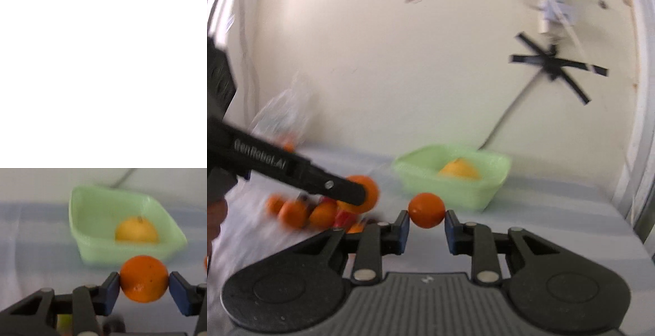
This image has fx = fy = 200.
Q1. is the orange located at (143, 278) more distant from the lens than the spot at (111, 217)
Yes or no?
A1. No

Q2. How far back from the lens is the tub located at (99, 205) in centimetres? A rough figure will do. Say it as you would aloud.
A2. Thirty-eight centimetres

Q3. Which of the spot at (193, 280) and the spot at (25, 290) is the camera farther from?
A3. The spot at (193, 280)

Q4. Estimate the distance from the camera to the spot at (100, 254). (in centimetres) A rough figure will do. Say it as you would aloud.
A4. Twenty-seven centimetres

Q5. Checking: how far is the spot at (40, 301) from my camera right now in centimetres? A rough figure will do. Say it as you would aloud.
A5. Nine centimetres

